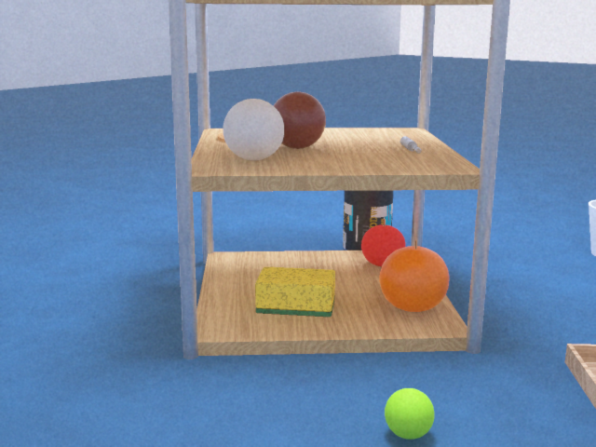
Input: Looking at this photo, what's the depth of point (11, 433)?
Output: 63.5 cm
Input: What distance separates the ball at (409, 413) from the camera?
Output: 61.0 cm
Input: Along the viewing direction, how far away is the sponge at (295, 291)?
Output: 83.4 cm
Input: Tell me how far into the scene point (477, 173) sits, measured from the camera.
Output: 74.2 cm
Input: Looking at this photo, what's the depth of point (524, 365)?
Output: 76.2 cm
